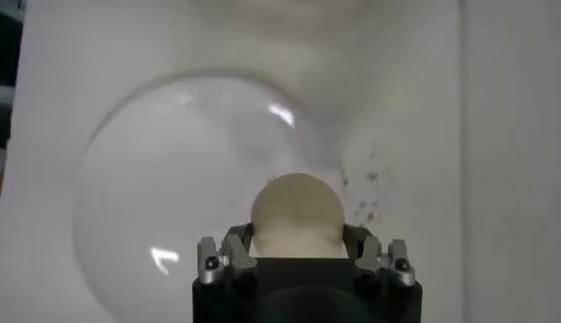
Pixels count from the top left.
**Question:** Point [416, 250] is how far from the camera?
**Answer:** Close to 44.0 cm.

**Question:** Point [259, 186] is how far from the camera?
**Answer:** Close to 39.0 cm.

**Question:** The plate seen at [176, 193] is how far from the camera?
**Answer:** Close to 37.0 cm.

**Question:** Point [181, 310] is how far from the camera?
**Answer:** Close to 36.0 cm.

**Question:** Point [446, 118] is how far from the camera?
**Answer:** Close to 47.2 cm.

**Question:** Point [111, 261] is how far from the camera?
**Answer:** Close to 35.0 cm.

